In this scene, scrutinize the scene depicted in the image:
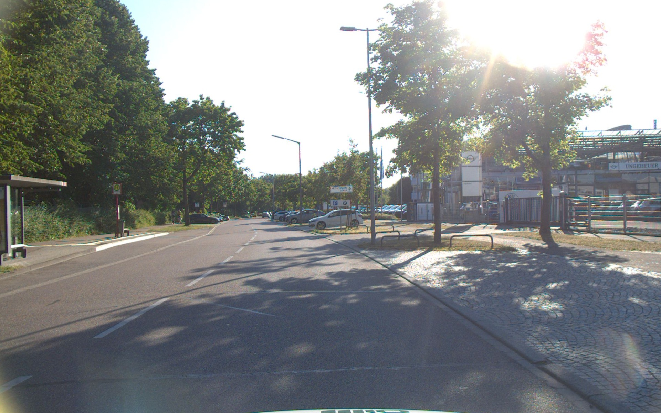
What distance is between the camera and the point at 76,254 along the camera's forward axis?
64.7 feet

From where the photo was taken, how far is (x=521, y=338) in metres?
6.47

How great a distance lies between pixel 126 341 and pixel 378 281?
6350 mm

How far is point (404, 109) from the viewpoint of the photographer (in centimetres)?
1977

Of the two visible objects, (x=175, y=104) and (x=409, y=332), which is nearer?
(x=409, y=332)

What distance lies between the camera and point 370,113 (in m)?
23.3

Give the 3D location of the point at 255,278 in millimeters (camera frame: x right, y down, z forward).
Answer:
(-1800, 1609, 12435)

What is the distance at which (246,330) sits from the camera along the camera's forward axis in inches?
276

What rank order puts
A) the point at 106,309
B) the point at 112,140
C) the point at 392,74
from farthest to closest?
1. the point at 112,140
2. the point at 392,74
3. the point at 106,309

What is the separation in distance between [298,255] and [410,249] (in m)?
4.14

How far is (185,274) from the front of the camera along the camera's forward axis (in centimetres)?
1370

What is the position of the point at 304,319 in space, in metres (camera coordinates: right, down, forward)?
(-0.44, 1.55, 7.78)

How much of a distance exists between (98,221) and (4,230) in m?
25.8

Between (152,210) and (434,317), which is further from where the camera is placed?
(152,210)

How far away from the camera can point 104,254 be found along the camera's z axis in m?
21.4

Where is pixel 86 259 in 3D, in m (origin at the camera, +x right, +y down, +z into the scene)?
(-8.60, 1.86, 19.15)

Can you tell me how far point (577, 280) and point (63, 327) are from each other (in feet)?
29.3

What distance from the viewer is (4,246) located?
51.3 feet

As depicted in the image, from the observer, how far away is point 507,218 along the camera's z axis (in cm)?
3470

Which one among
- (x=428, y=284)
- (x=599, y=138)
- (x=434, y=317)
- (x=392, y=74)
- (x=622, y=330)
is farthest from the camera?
(x=599, y=138)

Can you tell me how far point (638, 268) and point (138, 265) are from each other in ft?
44.0

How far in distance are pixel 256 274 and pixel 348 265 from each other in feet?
9.97

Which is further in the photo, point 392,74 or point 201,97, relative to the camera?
point 201,97
